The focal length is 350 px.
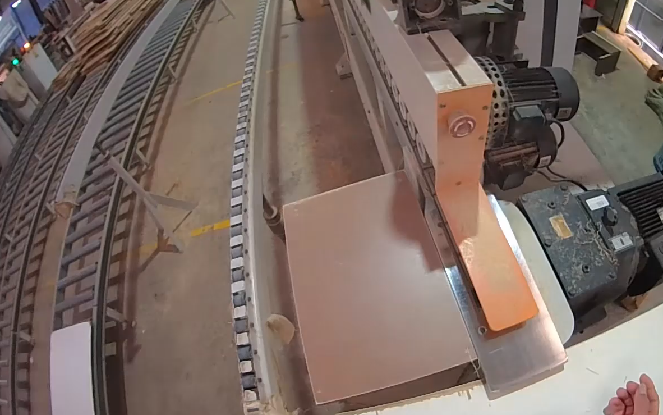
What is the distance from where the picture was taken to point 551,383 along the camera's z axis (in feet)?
1.323

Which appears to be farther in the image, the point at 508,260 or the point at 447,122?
the point at 508,260

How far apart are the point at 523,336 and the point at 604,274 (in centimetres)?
20.9

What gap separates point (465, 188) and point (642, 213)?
42.6 centimetres

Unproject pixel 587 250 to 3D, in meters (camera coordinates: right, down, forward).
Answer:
(0.460, 0.075, 0.502)

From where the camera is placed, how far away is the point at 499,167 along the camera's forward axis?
26.66 inches

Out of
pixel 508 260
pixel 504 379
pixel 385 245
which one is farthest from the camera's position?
pixel 385 245

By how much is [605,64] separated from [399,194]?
2785 millimetres

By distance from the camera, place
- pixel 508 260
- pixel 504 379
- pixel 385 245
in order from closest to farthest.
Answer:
pixel 504 379 < pixel 508 260 < pixel 385 245

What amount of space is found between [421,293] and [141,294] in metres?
2.028

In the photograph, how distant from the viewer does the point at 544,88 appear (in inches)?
21.10

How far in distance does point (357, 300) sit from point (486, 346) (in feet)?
0.716

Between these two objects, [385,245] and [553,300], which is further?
[385,245]

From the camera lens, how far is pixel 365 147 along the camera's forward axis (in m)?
1.991

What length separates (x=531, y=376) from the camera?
0.416 metres

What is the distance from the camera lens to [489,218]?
1.758ft

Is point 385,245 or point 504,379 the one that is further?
point 385,245

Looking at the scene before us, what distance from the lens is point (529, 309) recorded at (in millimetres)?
436

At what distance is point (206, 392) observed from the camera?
1471 millimetres

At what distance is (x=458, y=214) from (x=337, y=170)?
1411 mm

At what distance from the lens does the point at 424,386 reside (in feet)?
1.502

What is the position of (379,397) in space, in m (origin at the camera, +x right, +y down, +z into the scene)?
(0.061, 0.289, 0.471)

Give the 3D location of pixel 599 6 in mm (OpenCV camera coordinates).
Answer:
(2785, -2386, 2522)
